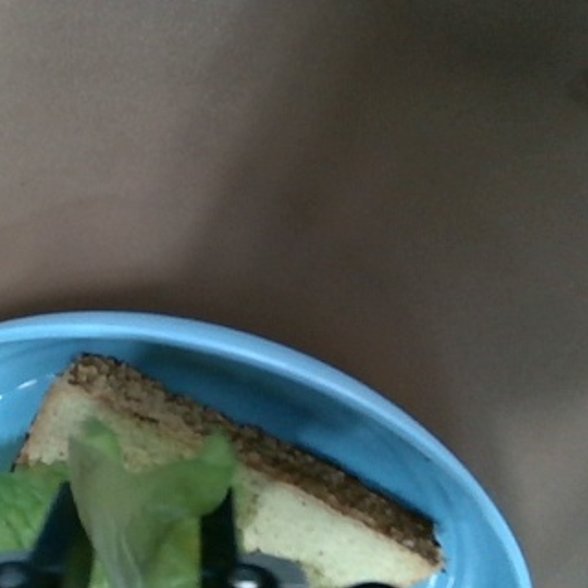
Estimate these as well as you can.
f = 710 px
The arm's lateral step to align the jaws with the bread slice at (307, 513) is 0.04 metres to the right.
